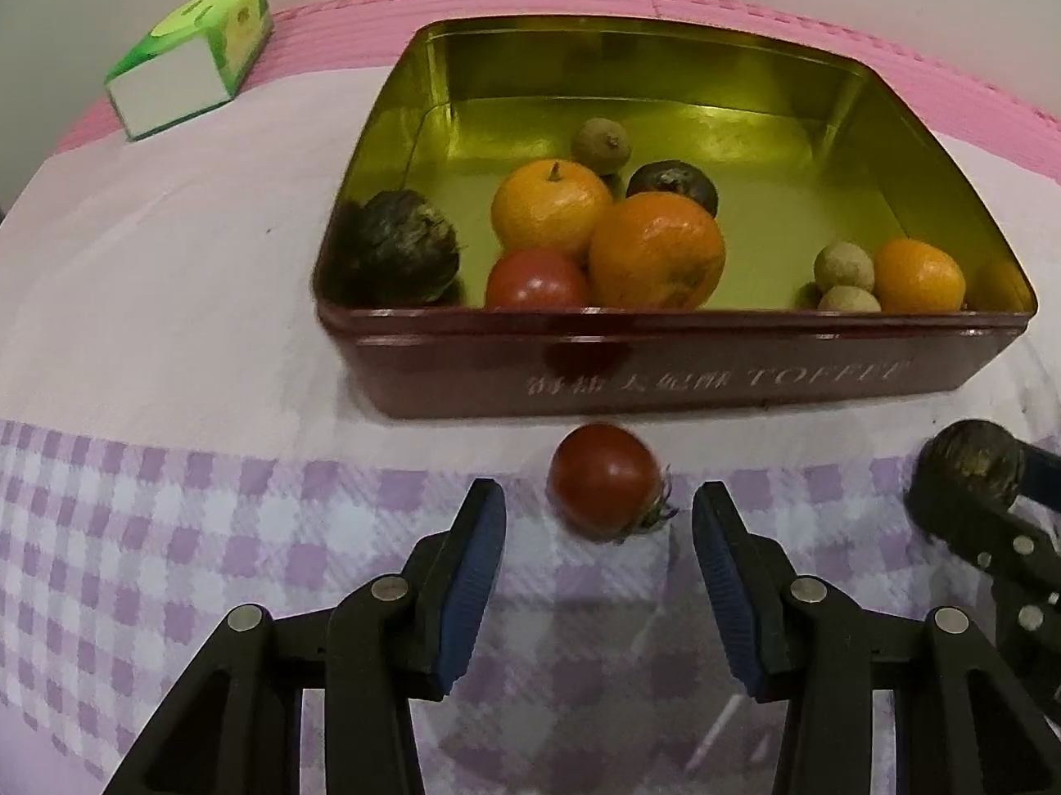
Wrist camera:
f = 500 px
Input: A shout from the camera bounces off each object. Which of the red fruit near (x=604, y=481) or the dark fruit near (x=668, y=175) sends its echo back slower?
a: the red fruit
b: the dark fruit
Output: b: the dark fruit
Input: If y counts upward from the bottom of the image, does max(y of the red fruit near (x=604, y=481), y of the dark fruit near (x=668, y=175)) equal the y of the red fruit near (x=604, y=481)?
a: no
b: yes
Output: a: no
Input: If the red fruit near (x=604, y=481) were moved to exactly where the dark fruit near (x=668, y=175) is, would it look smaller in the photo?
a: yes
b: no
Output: a: yes
